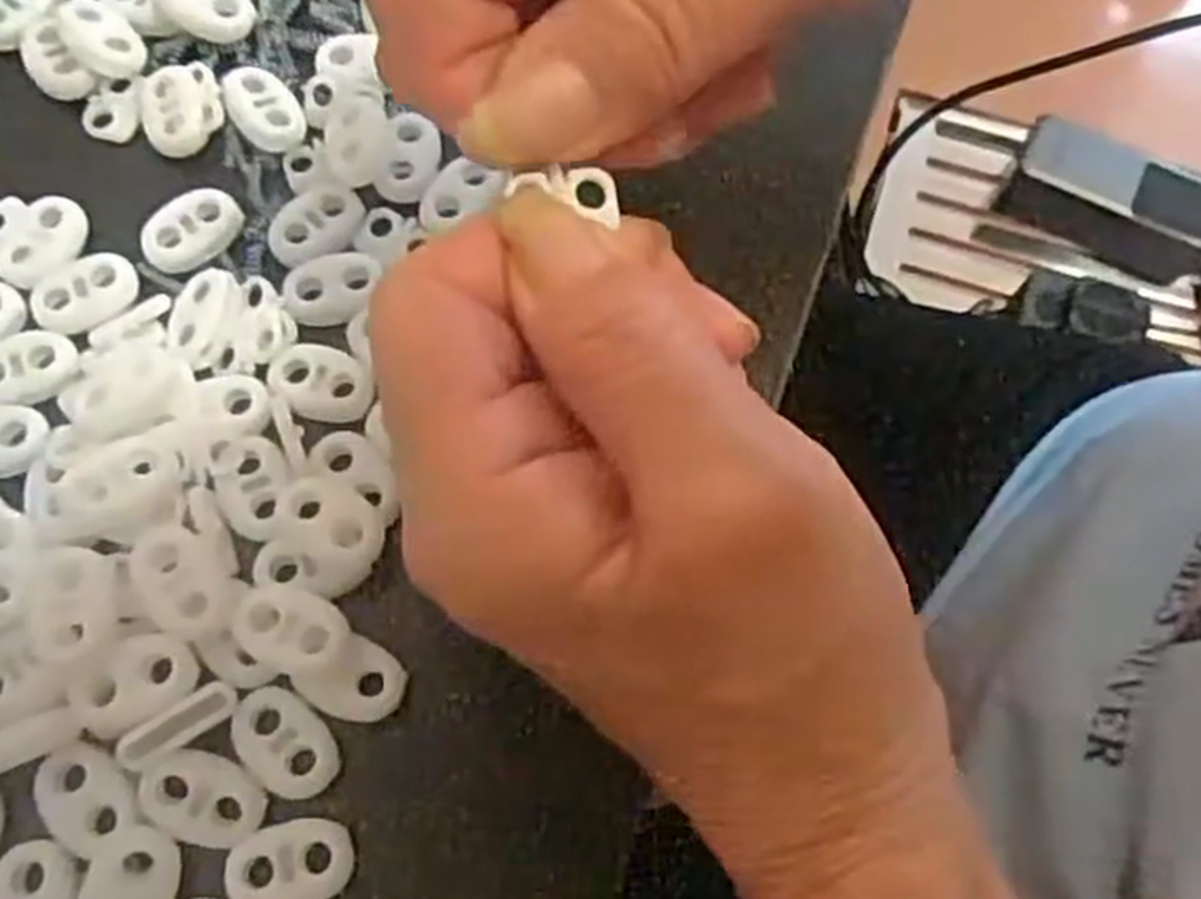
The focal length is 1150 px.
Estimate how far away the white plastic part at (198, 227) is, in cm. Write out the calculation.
Edge pixels: (146, 263), (234, 200)
Physical span ≈ 2.4 cm
Span in the image = sqrt((234 - 146)^2 + (263 - 200)^2) = 108 px
Depth = focal length * physical span / span in the image = 1150 * 2.4 / 108 = 25.6 cm
